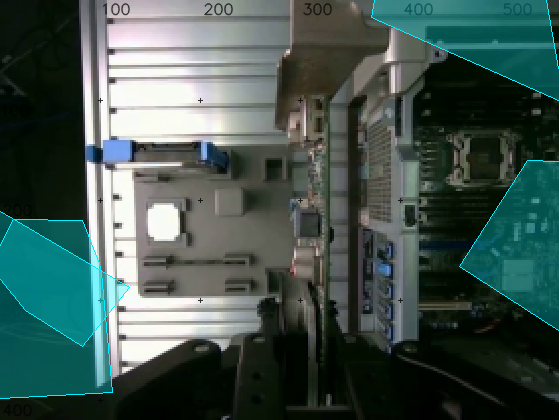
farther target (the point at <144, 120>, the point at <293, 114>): the point at <144, 120>
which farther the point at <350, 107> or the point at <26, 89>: the point at <26, 89>
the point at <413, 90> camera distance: 32 cm
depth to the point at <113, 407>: 7 cm
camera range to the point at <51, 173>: 131 cm
